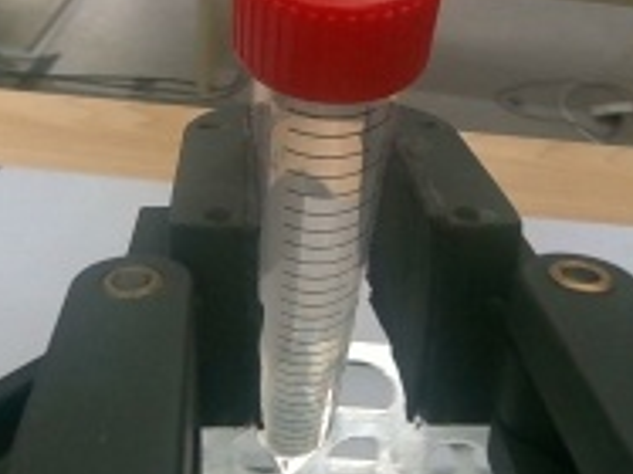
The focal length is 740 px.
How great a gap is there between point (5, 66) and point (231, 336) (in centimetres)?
178.0

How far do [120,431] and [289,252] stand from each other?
0.142 ft

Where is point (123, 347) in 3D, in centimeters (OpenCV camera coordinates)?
(-1.7, 0.9, 6.4)

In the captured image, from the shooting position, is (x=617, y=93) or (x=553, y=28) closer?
(x=617, y=93)

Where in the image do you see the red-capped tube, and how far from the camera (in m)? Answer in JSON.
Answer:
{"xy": [326, 191], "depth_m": 0.087}

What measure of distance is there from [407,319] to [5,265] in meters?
0.264

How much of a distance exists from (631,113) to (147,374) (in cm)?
193.6

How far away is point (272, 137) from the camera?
0.269ft

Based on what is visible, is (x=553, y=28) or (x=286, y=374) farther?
(x=553, y=28)

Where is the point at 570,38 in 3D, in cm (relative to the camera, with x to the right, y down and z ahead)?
(70.8, -55.7, 207.9)

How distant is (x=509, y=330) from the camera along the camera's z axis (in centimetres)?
8.1

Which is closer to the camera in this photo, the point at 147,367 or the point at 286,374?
the point at 147,367

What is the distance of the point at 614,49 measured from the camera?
6.764 feet

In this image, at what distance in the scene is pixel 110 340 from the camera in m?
0.064

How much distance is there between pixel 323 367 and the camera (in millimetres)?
116

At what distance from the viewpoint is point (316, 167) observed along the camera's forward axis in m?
0.083

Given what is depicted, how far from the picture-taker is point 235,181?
0.085 m

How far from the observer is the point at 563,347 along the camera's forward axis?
0.067m
